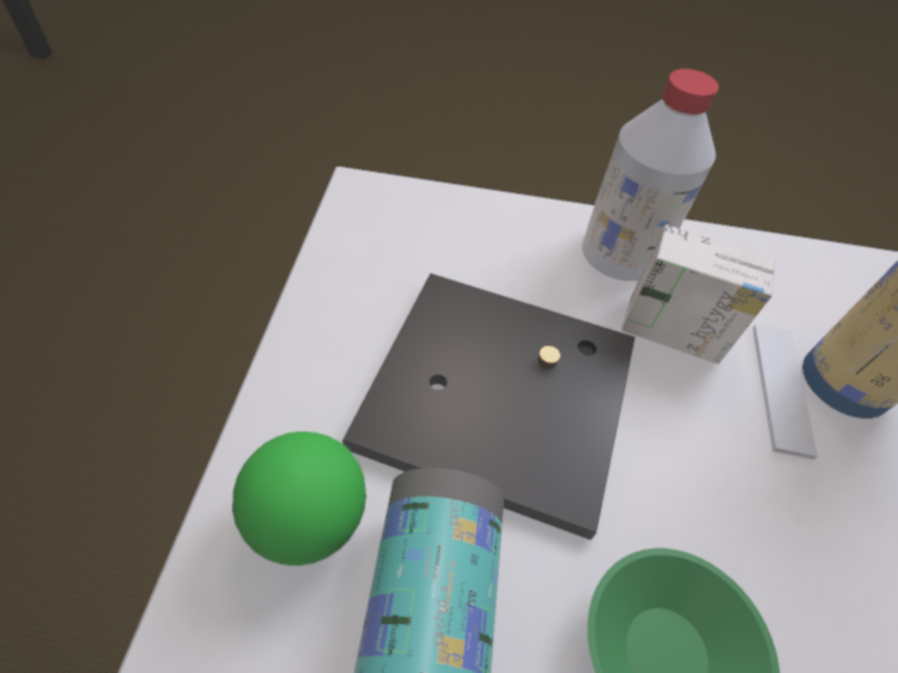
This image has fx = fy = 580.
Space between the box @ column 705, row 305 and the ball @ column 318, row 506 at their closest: 217 mm
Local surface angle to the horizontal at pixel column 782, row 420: 0 deg
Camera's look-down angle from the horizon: 53 deg
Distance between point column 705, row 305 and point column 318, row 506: 271 mm
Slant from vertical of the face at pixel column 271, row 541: 28 deg
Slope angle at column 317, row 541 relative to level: 66 deg
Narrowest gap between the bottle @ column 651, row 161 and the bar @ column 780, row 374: 82 mm
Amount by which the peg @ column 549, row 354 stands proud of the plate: 8 mm
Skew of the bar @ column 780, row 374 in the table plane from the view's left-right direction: 79 deg
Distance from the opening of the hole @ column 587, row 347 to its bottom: 7 mm
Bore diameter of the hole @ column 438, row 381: 12 mm
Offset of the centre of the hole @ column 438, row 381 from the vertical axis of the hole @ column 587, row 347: 107 mm
